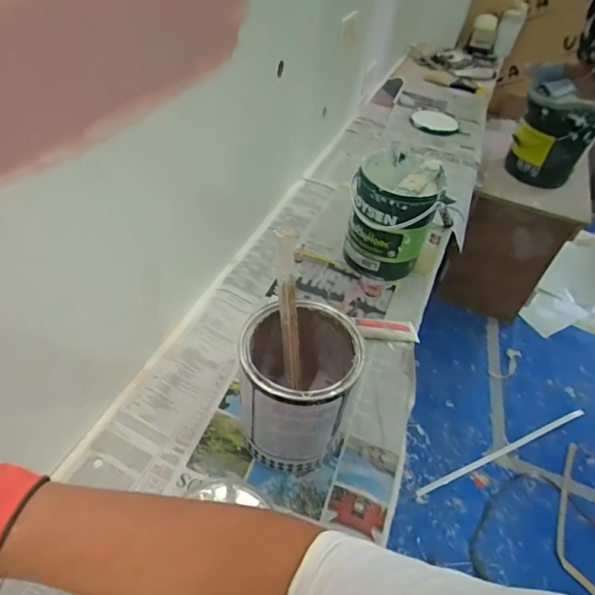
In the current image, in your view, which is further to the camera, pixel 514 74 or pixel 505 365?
pixel 514 74

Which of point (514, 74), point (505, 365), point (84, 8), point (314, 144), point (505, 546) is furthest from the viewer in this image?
point (514, 74)

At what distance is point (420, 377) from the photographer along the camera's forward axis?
2024 mm

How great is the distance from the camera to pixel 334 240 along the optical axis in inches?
42.45

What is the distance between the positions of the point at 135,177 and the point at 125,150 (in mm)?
53

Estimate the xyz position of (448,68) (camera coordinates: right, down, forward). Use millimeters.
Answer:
(657, -994, 1983)

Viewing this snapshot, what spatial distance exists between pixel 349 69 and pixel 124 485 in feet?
4.283

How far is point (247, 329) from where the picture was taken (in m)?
0.603

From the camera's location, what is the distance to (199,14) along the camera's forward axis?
2.292ft

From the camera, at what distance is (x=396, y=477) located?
2.298ft

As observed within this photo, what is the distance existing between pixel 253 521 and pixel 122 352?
1.508ft

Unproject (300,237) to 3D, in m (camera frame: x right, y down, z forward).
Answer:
(0.008, -0.140, 1.065)

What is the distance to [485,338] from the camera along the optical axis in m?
2.153

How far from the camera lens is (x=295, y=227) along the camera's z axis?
112.0 centimetres

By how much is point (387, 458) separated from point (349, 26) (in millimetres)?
1072

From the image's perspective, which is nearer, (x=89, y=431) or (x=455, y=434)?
(x=89, y=431)

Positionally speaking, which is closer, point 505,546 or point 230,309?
point 230,309

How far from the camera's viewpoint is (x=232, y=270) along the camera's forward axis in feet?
3.153

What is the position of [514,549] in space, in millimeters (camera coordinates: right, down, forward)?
(706, 819, 1485)

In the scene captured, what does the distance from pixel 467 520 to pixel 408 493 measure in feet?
0.673

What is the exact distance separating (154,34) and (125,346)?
0.486 m

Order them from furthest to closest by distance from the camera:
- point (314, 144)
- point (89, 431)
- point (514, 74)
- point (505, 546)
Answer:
point (514, 74) > point (505, 546) > point (314, 144) > point (89, 431)

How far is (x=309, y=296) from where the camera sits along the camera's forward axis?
94.6 centimetres
